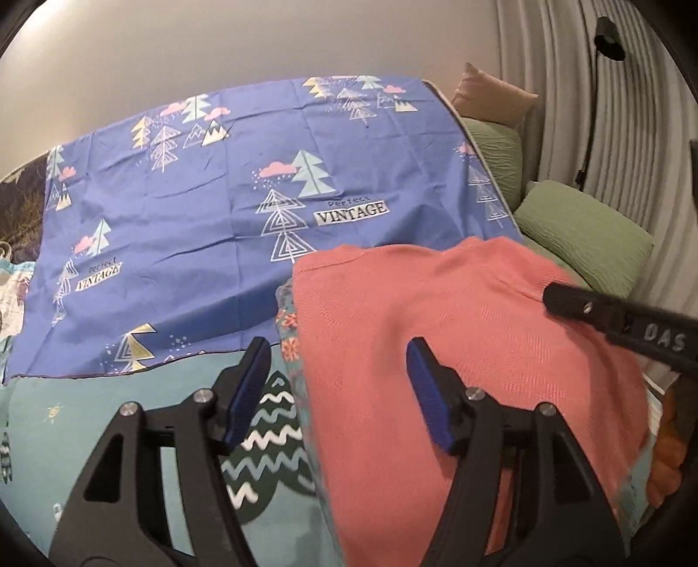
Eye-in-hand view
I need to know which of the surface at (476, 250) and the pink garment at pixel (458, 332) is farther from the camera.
the surface at (476, 250)

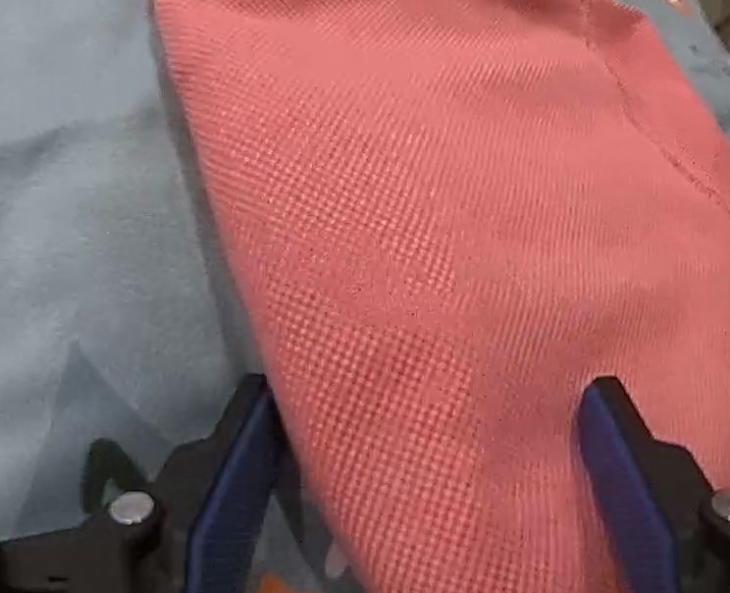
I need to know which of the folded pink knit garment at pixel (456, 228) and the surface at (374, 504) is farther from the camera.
the folded pink knit garment at pixel (456, 228)

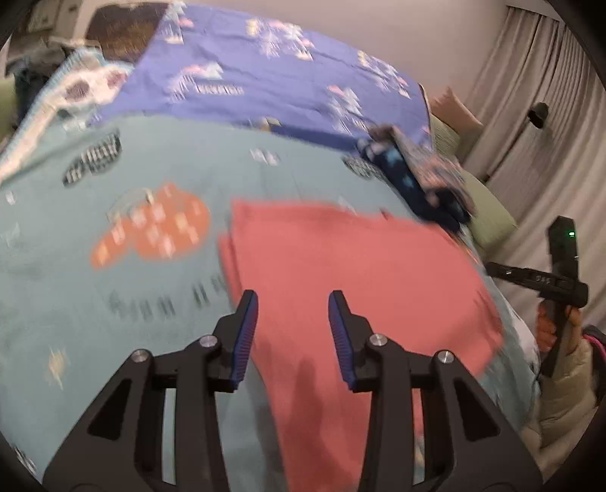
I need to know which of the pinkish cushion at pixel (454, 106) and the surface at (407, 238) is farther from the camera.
the pinkish cushion at pixel (454, 106)

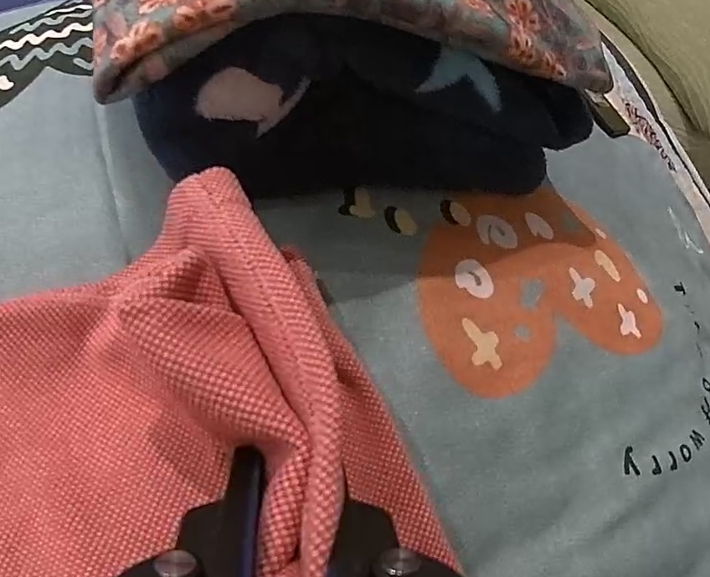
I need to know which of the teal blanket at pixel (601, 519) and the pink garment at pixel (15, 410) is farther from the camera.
the teal blanket

